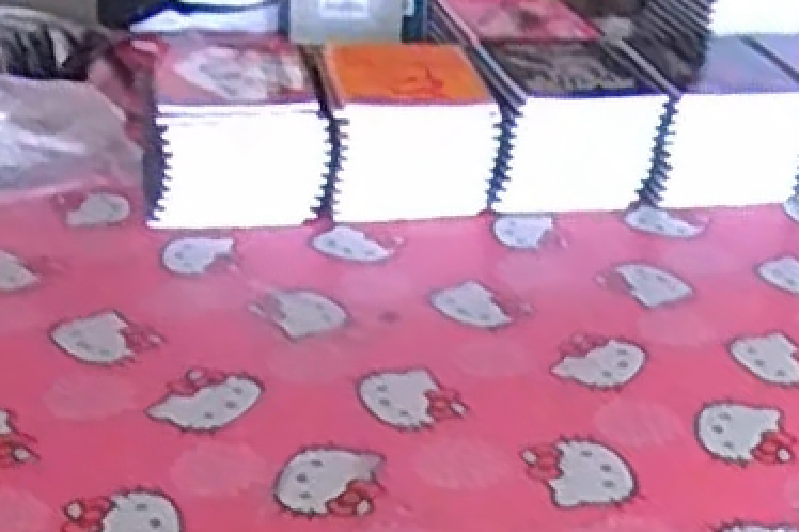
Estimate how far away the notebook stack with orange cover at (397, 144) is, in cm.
135.4
